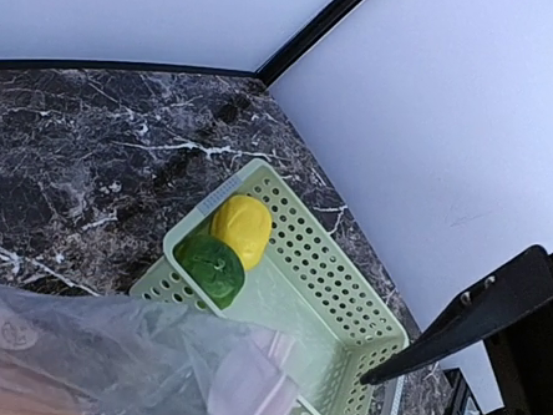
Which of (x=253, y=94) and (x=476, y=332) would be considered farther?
(x=253, y=94)

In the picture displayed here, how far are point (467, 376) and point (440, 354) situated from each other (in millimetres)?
798

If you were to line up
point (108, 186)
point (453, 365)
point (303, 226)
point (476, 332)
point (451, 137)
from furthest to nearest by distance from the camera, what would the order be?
point (453, 365) > point (451, 137) > point (303, 226) > point (108, 186) > point (476, 332)

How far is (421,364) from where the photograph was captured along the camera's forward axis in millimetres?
135

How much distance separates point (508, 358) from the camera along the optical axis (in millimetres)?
167

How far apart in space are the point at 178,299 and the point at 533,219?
0.644 metres

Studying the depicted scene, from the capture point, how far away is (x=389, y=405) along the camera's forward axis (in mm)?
413

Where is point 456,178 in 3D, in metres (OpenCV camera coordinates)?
(0.331, -0.053, 0.738)

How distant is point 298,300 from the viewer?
1.706 feet

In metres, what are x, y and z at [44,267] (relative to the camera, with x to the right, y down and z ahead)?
(-0.187, 0.049, 0.308)

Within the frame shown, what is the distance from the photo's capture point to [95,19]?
45.0 centimetres

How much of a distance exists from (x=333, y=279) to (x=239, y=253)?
0.139m

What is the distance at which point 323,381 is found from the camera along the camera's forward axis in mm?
473

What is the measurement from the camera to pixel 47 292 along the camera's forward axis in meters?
0.300

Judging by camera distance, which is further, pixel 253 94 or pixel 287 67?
pixel 287 67

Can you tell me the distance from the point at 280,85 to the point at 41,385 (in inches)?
30.31

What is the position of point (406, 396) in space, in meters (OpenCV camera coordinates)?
(0.206, 0.286, 0.593)

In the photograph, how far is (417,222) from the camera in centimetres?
78.9

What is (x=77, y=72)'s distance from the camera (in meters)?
0.456

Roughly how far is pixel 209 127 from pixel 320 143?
0.327 meters

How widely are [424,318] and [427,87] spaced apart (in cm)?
44.4

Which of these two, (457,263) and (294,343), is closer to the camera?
(294,343)

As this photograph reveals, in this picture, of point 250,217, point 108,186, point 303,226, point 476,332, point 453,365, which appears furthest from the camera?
point 453,365
